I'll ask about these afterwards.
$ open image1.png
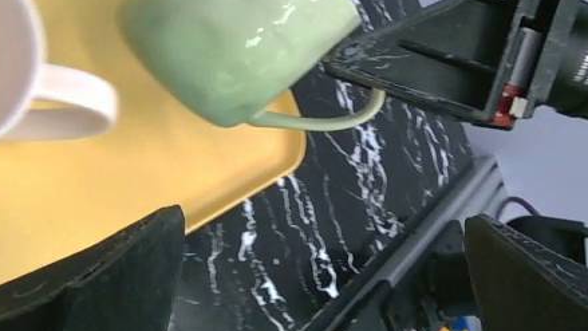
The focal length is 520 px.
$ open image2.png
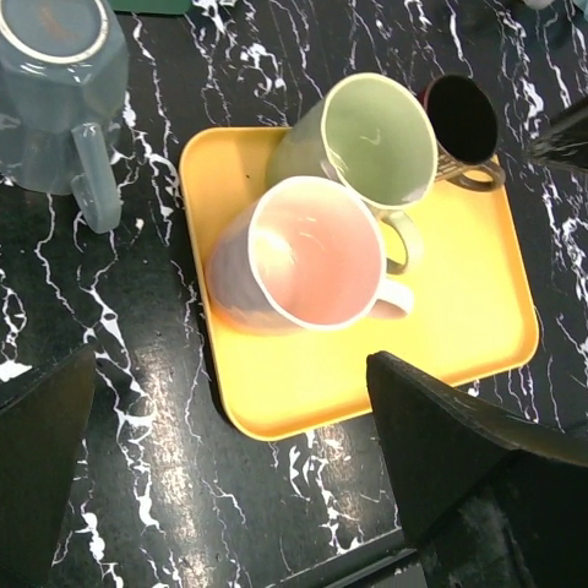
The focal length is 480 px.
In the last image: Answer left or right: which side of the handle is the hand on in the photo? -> Right
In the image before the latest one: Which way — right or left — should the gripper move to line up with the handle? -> Left
